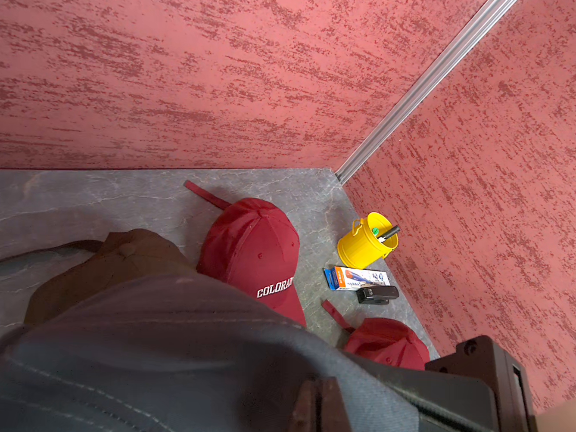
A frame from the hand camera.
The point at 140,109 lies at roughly 464 millimeters from the camera.
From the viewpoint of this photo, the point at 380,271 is 732 millimeters away.
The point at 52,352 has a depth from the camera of 124 millimeters.
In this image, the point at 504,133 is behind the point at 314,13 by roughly 162 millimeters.
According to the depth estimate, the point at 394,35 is 554 millimeters from the camera.
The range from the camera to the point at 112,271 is 322 millimeters.
